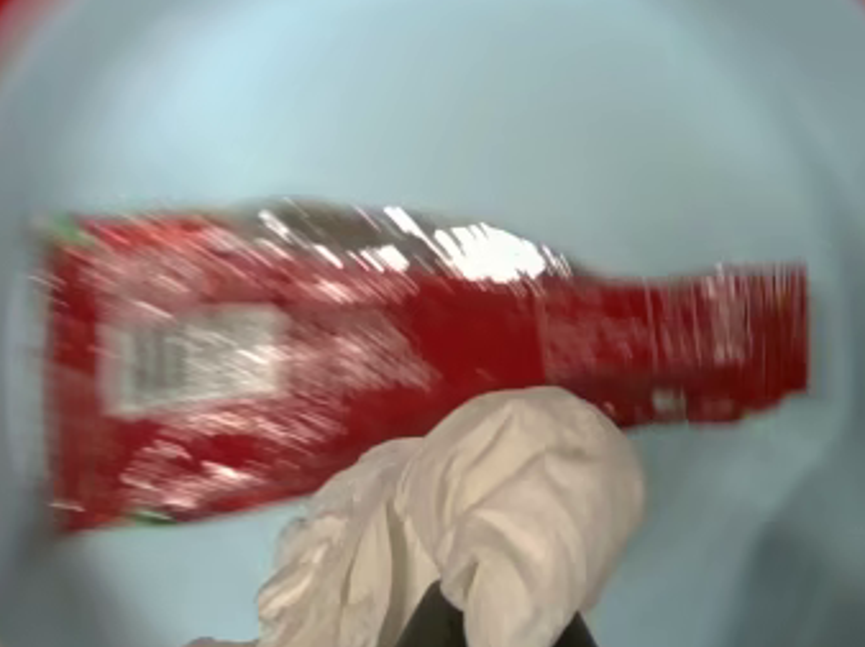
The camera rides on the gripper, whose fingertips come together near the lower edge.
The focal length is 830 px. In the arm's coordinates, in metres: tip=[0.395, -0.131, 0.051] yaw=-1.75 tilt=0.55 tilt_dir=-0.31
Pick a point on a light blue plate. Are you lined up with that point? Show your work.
Light blue plate: pixel (712, 124)
Going straight down, the gripper lands at: (475, 544)
Gap right in the image ≈ 0.042 m
Gap up in the image ≈ 0.077 m
Image right, in the arm's axes = (cos(yaw), sin(yaw)) = (cos(-1.75), sin(-1.75)) = (-0.178, -0.984)
Image up, in the arm's axes = (-sin(yaw), cos(yaw)) = (0.984, -0.178)
Move = gap right * image right + gap up * image up = 0.042 * (-0.178, -0.984) + 0.077 * (0.984, -0.178) = (0.068, -0.055) m
Target = tip + move = (0.395, -0.131) + (0.068, -0.055) = (0.463, -0.186) m
Distance to move = sqrt(0.068^2 + (-0.055)^2) = 0.087 m
Lined up (within 0.02 m)? 0.087 >= 0.02, so no
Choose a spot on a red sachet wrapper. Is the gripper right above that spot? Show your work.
Red sachet wrapper: pixel (403, 354)
Going straight down, the gripper lands at: (475, 544)
Gap right in the image ≈ -0.013 m
Gap up in the image ≈ 0.034 m
Image right, in the arm's axes = (cos(yaw), sin(yaw)) = (cos(-1.75), sin(-1.75)) = (-0.178, -0.984)
Image up, in the arm's axes = (-sin(yaw), cos(yaw)) = (0.984, -0.178)
Move = gap right * image right + gap up * image up = -0.013 * (-0.178, -0.984) + 0.034 * (0.984, -0.178) = (0.036, 0.007) m
Target = tip + move = (0.395, -0.131) + (0.036, 0.007) = (0.431, -0.124) m
Distance to move = sqrt(0.036^2 + 0.007^2) = 0.037 m
Lined up (within 0.02 m)? 0.037 >= 0.02, so no
